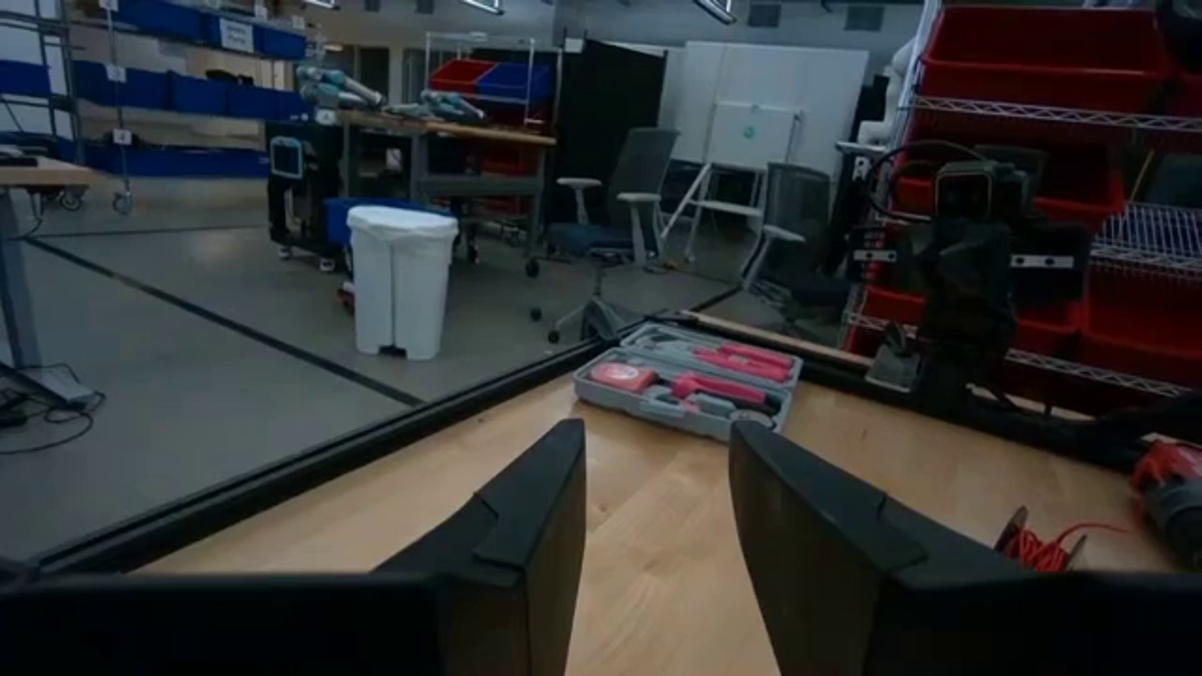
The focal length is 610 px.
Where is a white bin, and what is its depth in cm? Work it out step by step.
Location: (402, 237)
Endpoints: (355, 277), (446, 289)
Size in the image = √((446 - 355)² + (289 - 277)²) = 92 px
True size ≈ 38.6 cm
Distance from the camera = focal length × true size / size in the image = 610 × 38.6 / 92 = 255.9 cm
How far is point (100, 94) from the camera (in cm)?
465.8
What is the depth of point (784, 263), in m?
3.244
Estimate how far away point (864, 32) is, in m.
4.834
